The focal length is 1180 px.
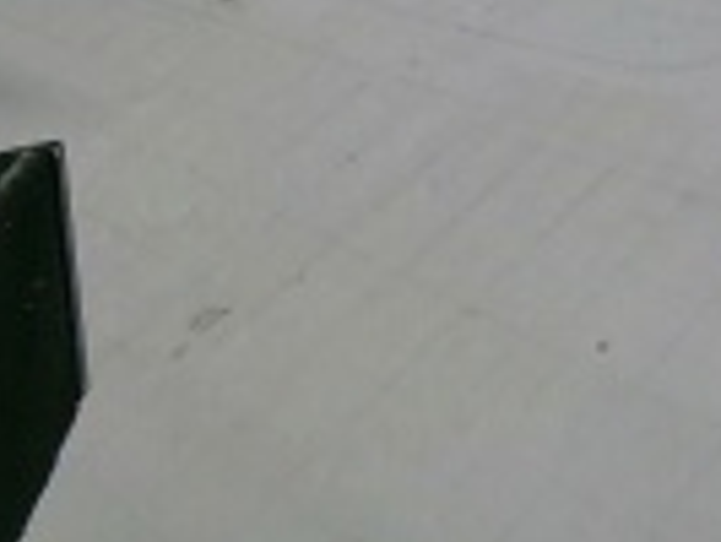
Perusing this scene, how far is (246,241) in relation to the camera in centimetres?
26.6

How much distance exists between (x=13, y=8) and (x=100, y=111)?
0.303 feet

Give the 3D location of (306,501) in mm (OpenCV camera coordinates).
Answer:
(-9, 39, 208)

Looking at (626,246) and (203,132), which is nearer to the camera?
(626,246)

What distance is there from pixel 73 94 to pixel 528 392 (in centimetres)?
18.4

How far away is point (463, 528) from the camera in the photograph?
19.5 cm

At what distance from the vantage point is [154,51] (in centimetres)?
34.6

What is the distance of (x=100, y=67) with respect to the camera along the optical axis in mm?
347

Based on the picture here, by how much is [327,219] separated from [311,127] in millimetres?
38

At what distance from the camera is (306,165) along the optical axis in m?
0.282

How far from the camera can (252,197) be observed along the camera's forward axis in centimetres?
27.7

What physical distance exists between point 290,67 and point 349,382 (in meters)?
0.121

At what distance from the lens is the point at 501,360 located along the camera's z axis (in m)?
0.219

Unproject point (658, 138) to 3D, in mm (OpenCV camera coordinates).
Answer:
(65, -29, 255)

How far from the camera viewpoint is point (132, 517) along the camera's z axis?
216 millimetres

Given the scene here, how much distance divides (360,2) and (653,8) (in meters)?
0.087

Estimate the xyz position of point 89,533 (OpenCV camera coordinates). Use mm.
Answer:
(-48, 46, 216)

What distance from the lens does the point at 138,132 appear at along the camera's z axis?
31.3 cm

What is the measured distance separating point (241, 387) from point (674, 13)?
0.478 ft
